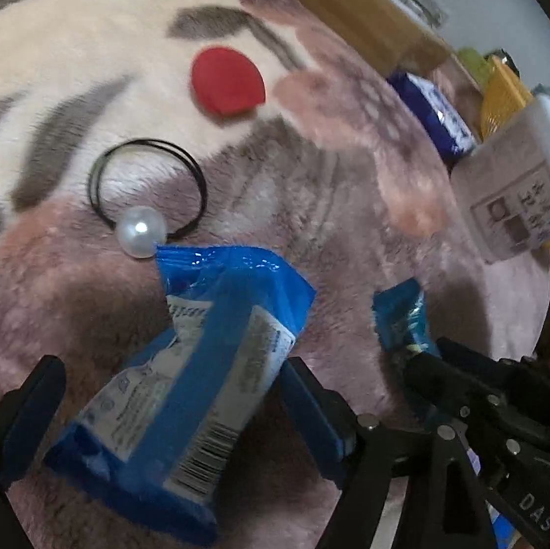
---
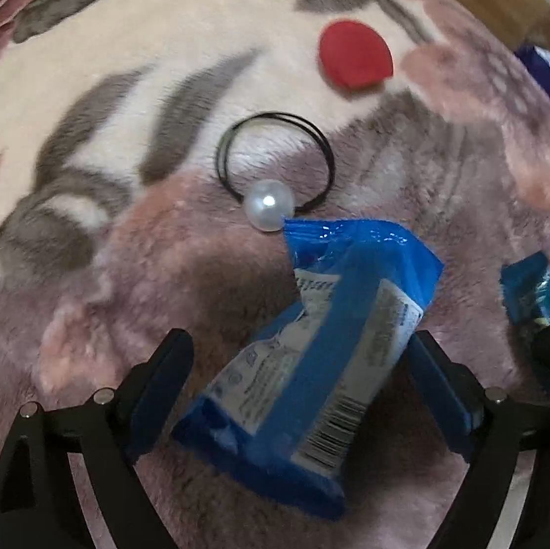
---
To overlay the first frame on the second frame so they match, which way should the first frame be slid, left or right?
right
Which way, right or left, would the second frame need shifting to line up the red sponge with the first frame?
left
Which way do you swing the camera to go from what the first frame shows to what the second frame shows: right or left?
left
